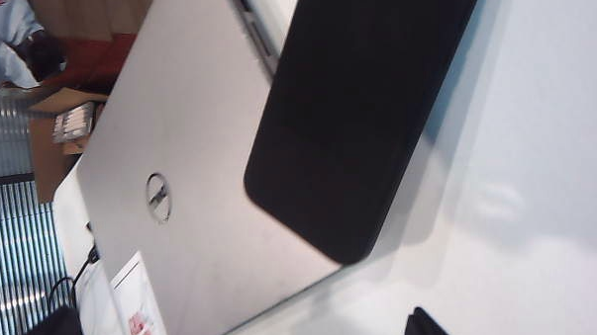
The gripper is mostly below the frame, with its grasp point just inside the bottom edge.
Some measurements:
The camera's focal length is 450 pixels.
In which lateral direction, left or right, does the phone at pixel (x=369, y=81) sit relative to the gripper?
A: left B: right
B
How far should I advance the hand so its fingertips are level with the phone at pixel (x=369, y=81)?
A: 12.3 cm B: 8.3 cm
A
